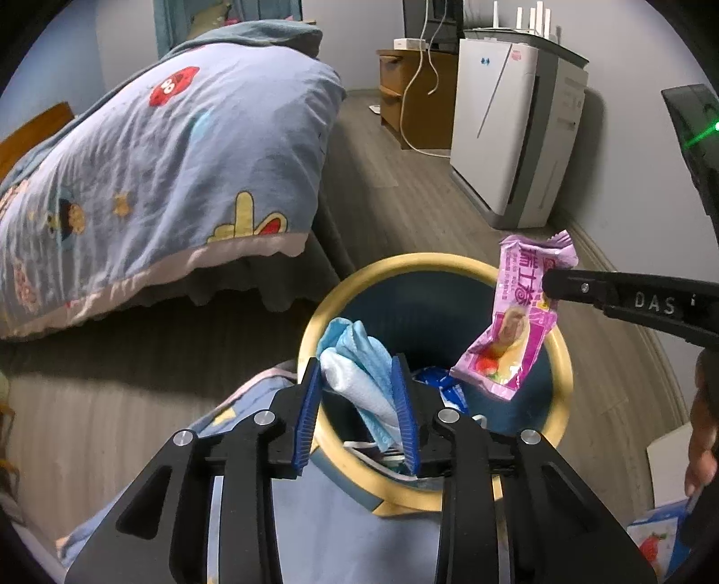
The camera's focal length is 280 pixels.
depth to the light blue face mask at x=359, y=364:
12 centimetres
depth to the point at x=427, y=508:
15 centimetres
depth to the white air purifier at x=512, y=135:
54 centimetres
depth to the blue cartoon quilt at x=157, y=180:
23 centimetres
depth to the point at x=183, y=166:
22 centimetres
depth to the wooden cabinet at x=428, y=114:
101 centimetres
